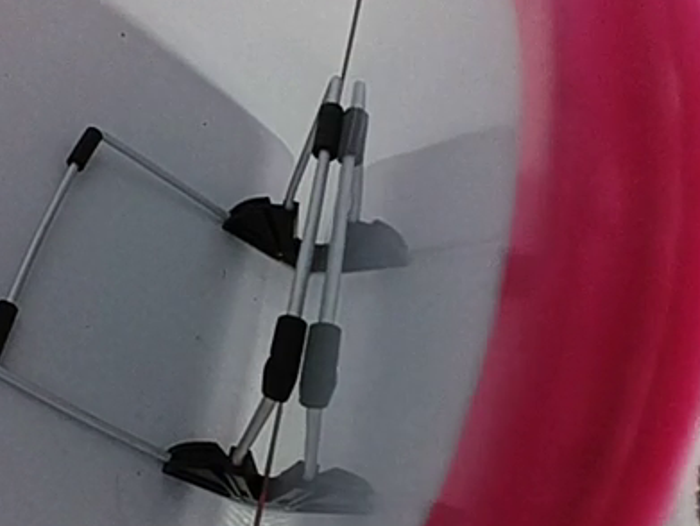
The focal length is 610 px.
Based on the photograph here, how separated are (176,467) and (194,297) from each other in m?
0.098

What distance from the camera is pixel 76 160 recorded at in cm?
30.0

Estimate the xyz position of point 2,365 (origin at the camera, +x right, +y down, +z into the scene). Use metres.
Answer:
(-0.151, 0.044, 0.233)

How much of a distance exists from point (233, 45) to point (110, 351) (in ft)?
0.962

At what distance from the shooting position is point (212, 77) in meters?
0.428

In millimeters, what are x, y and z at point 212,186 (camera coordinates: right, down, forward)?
(-86, -49, 376)

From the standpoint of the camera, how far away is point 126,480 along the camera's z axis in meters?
0.250

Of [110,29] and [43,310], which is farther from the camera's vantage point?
[110,29]

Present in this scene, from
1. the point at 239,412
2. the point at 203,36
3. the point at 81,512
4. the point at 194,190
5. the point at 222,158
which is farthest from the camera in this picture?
the point at 203,36

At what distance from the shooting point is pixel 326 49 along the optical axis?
56.8cm

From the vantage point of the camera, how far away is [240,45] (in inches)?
18.70

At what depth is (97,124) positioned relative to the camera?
1.096 ft

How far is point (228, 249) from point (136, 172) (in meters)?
0.072

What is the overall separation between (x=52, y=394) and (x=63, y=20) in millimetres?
255

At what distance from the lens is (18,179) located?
0.280 metres

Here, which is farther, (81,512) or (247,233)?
(247,233)

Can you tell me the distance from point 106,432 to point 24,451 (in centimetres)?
4.1

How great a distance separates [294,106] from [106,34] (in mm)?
164

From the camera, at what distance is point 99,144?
328 millimetres

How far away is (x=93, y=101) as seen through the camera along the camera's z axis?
1.115 feet

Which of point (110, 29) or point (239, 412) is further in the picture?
point (110, 29)

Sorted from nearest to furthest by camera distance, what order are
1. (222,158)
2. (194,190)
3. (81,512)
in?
(81,512)
(194,190)
(222,158)

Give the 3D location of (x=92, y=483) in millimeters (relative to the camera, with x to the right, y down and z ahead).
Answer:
(-112, 97, 238)
